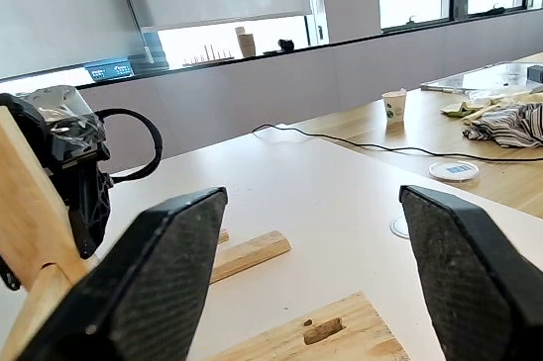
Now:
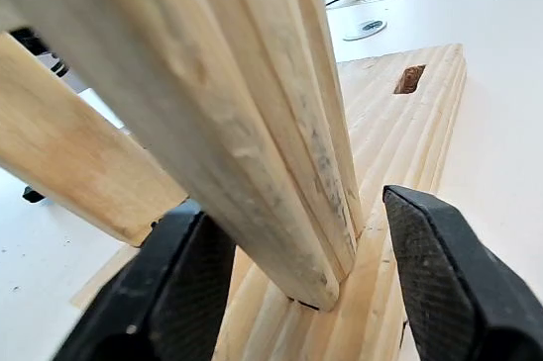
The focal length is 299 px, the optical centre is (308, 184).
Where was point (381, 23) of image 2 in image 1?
hidden
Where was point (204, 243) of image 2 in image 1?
on the gripper
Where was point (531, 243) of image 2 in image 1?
out of view
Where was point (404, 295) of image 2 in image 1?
on the gripper
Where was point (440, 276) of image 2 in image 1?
on the gripper
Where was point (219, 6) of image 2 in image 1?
out of view
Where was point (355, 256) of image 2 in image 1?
out of view
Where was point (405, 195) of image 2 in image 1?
on the gripper
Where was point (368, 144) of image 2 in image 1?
out of view
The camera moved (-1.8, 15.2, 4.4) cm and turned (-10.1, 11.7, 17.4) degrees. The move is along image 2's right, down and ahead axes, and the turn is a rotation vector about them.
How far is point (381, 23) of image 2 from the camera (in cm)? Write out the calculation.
In image 1: hidden, so can't triangulate
Depth ≈ 38.8 cm
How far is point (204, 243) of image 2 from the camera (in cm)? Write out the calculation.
In image 1: it moves with the camera, so can't triangulate
Depth ≈ 7.0 cm
